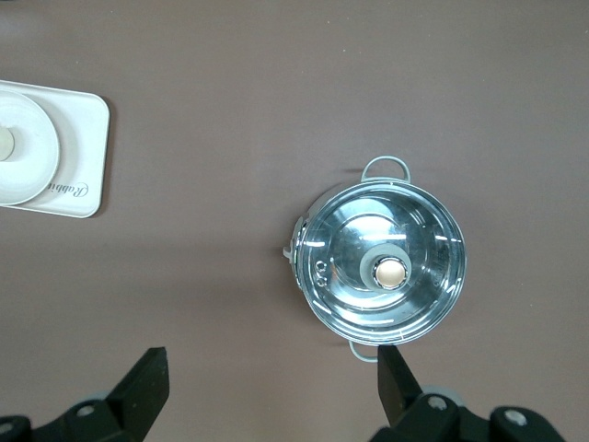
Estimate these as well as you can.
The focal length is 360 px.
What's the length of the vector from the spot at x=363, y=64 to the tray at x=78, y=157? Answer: The 3D distance between the spot at x=363, y=64 and the tray at x=78, y=157 comes to 20.8 in.
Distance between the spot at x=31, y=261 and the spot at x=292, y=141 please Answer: A string stretched from the spot at x=31, y=261 to the spot at x=292, y=141 would measure 20.8 in.
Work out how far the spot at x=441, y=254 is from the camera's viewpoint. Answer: The picture puts the spot at x=441, y=254 at a depth of 21.7 in.
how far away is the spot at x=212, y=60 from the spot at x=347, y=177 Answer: The spot at x=347, y=177 and the spot at x=212, y=60 sit about 12.2 in from each other.
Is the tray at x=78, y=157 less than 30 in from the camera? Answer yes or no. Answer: yes
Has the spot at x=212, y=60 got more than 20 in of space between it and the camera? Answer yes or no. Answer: yes
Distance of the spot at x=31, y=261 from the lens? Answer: The spot at x=31, y=261 is at a depth of 25.7 in.
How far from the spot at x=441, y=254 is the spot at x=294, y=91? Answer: Measured point to point, the spot at x=294, y=91 and the spot at x=441, y=254 are 14.3 in apart.
